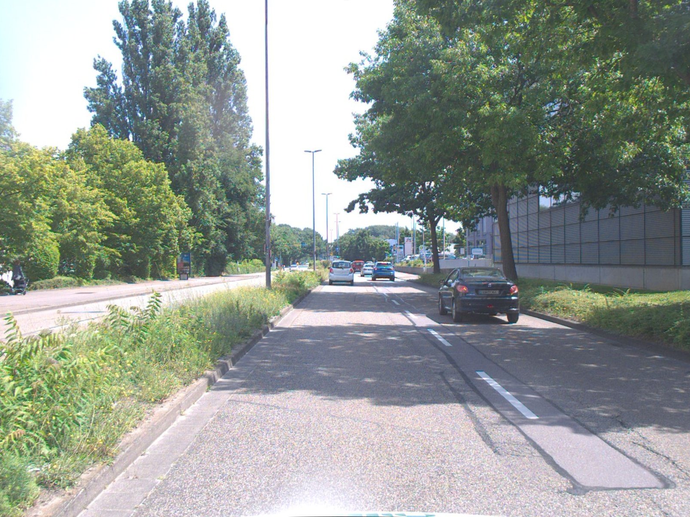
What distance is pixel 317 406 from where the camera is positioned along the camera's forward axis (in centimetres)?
767

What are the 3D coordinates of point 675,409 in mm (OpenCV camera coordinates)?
(3697, 1607, 7807)

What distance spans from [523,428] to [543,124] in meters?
20.7

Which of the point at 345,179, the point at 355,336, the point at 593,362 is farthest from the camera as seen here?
the point at 345,179

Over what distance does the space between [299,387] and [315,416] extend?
5.16ft

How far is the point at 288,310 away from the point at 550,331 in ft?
25.9

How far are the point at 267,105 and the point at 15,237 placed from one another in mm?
15657

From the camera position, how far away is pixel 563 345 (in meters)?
13.8

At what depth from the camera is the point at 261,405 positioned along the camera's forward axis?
7.65 meters

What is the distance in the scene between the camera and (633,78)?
11186mm

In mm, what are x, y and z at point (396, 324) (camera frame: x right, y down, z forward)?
(1363, 1651, 18318)

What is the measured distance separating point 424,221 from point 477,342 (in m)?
35.2

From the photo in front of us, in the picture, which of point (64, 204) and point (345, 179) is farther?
point (345, 179)

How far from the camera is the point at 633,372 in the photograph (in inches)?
405

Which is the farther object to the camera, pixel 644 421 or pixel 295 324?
pixel 295 324

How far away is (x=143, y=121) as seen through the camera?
248 ft

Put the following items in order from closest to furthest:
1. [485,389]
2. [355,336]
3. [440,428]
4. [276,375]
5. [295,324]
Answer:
[440,428] < [485,389] < [276,375] < [355,336] < [295,324]

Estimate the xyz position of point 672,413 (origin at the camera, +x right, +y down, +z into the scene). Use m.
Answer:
(3.55, 1.61, 7.56)

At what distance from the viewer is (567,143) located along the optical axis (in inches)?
1013

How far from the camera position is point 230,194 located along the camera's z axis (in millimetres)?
79639

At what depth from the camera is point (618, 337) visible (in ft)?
46.2

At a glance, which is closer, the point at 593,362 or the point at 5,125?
the point at 593,362

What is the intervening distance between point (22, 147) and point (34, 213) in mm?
3853
